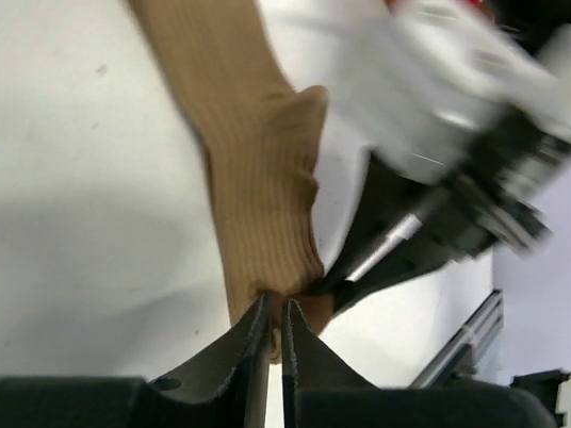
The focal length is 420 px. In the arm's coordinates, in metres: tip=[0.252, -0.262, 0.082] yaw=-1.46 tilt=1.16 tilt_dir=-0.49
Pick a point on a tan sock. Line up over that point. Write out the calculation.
Tan sock: pixel (259, 128)
Going straight down, the gripper lands at: (157, 292)
Error right in the image ~ 0.054 m
Error up in the image ~ 0.088 m
Image right, in the arm's axes = (cos(yaw), sin(yaw)) = (cos(-1.46), sin(-1.46)) = (0.111, -0.994)
Image up, in the arm's axes = (-sin(yaw), cos(yaw)) = (0.994, 0.111)
Move = error right * image right + error up * image up = 0.054 * (0.111, -0.994) + 0.088 * (0.994, 0.111) = (0.093, -0.044) m
New position = tip + move = (0.252, -0.262) + (0.093, -0.044) = (0.345, -0.306) m
Distance to move = sqrt(0.093**2 + (-0.044)**2) = 0.103 m
Lined up before moving (within 0.02 m)? 0.103 >= 0.02, so no
